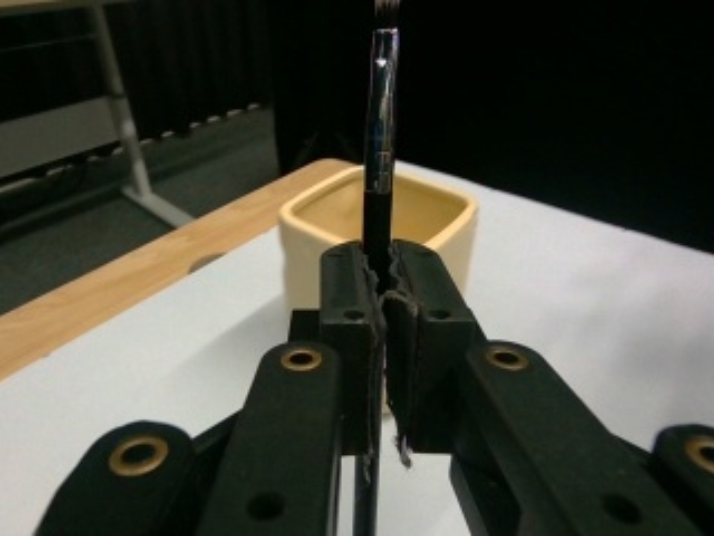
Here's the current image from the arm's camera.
- Which is nearer to us in this shot, the spot at pixel (201, 190) or the brush at (380, 135)?
- The brush at (380, 135)
- Which is nearer to us in this shot, the spot at pixel (257, 295) or the spot at pixel (632, 213)?
- The spot at pixel (257, 295)
- Which is nearer to us in this shot, the spot at pixel (85, 414) or the spot at pixel (204, 313)?
- The spot at pixel (85, 414)
- Which is nearer to us in this shot, the spot at pixel (18, 309) or the spot at pixel (228, 161)?
- The spot at pixel (18, 309)
- What's the straight distance from the brush at (380, 135) over to the spot at pixel (204, 313)? Write numbers in words.
- Twenty-nine centimetres
- Give an estimate of the distance between the spot at pixel (18, 309) and the spot at pixel (201, 190). Write numbers in words.
- One hundred fifty-six centimetres
